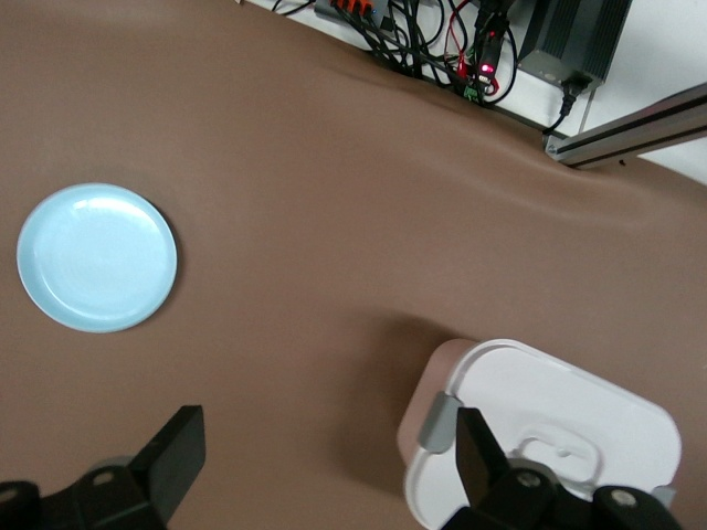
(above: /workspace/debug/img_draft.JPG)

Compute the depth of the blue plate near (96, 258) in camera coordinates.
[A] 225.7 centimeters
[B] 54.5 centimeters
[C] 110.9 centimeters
B
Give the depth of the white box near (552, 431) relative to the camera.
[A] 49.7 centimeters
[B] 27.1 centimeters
A
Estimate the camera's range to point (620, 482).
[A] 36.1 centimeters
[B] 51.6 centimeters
B
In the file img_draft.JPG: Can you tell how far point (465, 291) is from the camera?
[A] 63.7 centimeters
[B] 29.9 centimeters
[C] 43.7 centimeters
A
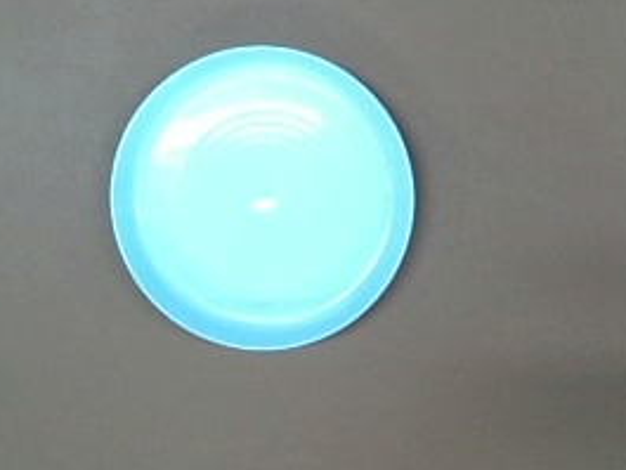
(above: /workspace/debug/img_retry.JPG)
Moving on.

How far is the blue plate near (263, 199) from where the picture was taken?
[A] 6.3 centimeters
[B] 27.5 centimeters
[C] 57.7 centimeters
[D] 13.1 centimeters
C
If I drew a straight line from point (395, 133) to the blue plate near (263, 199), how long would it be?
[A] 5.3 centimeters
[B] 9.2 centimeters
B
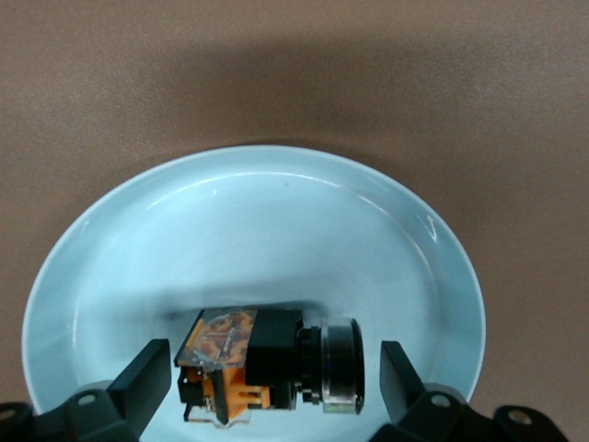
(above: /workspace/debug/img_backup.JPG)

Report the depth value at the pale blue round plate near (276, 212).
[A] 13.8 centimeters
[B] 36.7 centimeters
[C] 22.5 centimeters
A
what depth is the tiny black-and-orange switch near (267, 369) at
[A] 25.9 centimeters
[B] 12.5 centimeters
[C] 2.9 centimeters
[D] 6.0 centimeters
B
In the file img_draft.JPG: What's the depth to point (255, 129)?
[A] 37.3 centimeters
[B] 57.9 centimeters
B
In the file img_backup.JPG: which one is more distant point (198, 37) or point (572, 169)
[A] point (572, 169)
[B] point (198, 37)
A
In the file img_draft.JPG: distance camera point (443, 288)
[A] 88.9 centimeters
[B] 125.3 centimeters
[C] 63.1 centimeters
C
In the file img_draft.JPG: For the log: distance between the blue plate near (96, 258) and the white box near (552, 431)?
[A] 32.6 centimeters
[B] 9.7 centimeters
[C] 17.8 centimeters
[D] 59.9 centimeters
D
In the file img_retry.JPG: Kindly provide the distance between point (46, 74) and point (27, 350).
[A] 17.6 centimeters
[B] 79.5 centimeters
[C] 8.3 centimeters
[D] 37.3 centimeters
A
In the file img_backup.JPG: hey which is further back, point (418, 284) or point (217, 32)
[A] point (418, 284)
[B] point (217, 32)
A
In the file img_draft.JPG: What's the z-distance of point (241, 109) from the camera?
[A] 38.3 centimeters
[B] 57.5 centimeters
B
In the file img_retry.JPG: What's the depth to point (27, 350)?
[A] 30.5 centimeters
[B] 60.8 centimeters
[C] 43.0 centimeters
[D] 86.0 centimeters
B
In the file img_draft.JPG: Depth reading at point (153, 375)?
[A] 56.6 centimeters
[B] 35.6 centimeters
A
